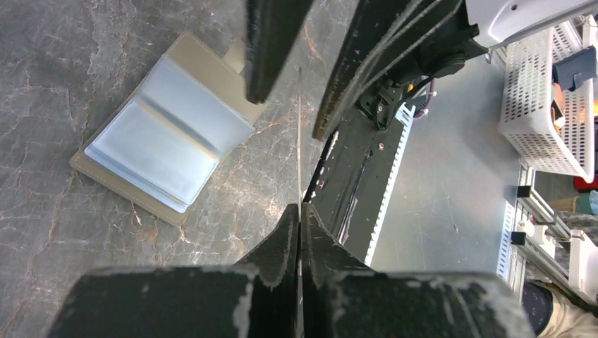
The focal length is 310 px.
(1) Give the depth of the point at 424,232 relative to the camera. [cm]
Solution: 49.0 cm
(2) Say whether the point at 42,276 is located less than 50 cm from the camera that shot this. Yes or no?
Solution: yes
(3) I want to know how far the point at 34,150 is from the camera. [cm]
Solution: 23.6 cm
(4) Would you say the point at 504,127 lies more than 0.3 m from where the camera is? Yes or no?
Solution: yes
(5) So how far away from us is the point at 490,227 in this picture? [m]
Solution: 0.609 m
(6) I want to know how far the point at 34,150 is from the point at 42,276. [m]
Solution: 0.098 m
